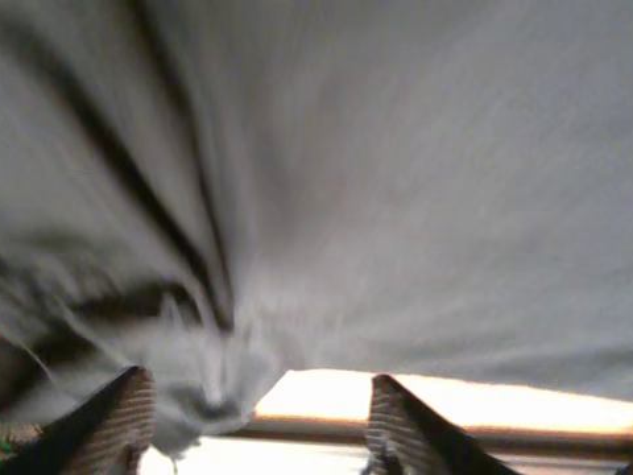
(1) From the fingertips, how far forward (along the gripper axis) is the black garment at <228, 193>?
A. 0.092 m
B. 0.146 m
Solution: A
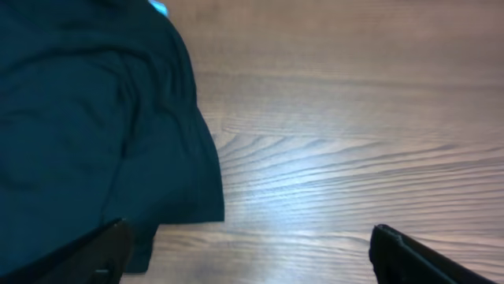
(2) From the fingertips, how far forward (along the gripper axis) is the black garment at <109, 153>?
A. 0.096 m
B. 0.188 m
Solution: B
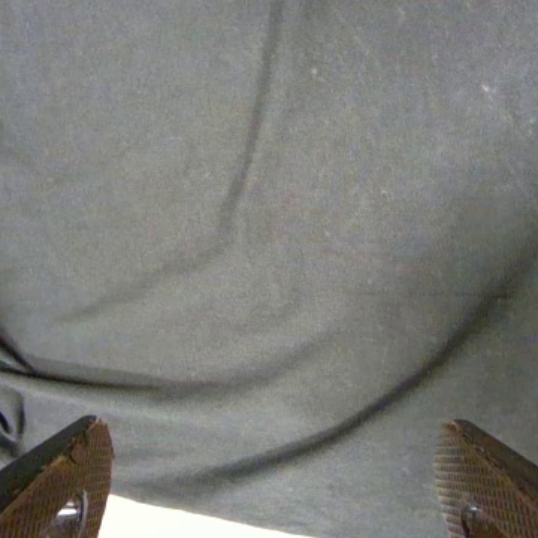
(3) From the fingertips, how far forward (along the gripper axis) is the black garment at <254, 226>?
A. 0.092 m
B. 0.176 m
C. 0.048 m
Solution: B
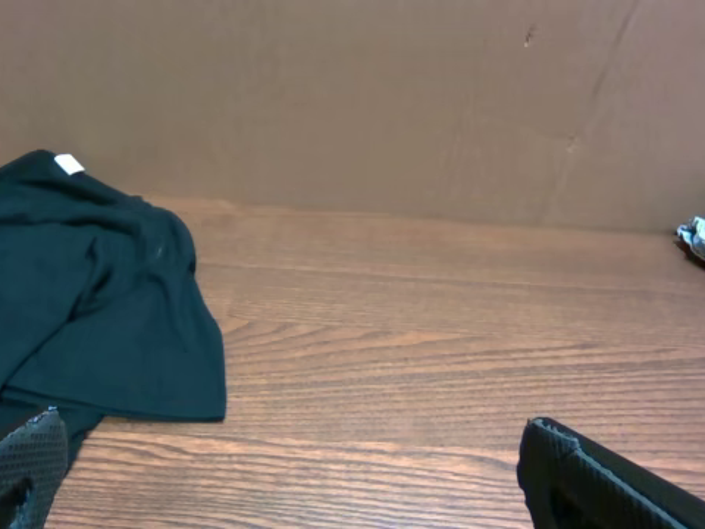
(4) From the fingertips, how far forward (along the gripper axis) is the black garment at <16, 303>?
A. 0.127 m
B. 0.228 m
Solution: B
